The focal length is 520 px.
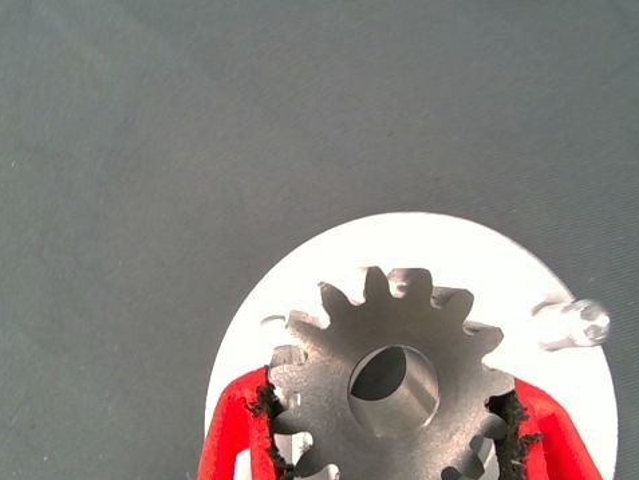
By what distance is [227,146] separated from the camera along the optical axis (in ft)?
0.602

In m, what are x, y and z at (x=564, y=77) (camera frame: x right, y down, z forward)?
(0.097, -0.064, 0.205)

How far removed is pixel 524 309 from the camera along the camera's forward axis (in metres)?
0.170

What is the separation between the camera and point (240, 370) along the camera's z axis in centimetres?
14.7

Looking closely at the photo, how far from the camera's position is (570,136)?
0.654 feet

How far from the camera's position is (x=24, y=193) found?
6.79 inches

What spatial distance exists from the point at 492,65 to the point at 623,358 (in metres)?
0.120

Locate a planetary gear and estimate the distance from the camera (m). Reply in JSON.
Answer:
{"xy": [390, 398], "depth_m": 0.092}

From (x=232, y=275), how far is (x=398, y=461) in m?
0.103

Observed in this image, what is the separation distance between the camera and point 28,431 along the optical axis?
0.512 feet

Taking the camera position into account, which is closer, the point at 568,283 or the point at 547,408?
the point at 547,408

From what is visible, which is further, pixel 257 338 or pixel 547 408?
pixel 257 338

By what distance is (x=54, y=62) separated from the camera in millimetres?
184

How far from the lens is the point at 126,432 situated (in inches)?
6.25

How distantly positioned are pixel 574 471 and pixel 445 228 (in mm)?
107

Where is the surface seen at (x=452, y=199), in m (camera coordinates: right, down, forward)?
(0.048, -0.015, 0.188)

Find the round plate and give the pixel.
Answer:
(296, 298)

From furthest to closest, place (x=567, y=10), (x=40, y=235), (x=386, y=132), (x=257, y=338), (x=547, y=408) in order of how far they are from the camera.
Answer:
(x=567, y=10)
(x=386, y=132)
(x=40, y=235)
(x=257, y=338)
(x=547, y=408)

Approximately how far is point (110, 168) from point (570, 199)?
0.165m
